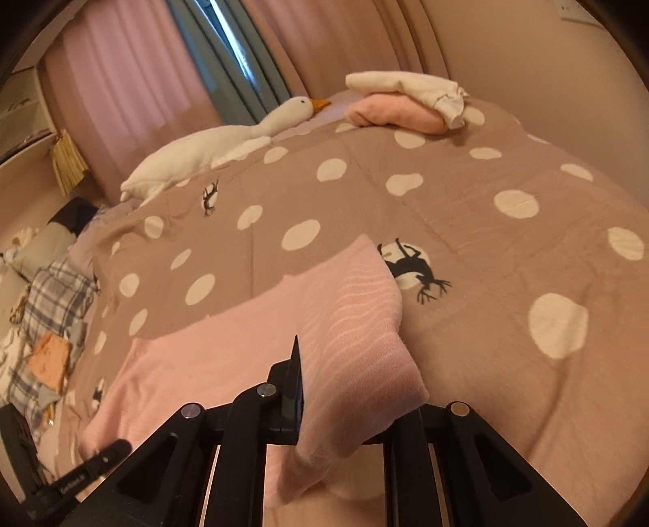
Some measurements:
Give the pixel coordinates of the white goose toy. (x=211, y=146)
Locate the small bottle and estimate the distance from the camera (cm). Not in the image
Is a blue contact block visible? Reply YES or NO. NO
